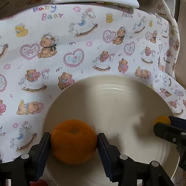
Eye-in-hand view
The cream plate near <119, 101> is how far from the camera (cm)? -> Looks like 18.1 cm.
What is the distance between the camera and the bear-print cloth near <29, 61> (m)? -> Roughly 0.140 m from the viewpoint.
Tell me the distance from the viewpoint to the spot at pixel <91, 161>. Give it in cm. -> Roughly 11.6 cm.
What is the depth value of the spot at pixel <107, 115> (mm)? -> That's 162 mm.
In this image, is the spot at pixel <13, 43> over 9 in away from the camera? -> Nope
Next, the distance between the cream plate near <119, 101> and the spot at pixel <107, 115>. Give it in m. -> ~0.036 m
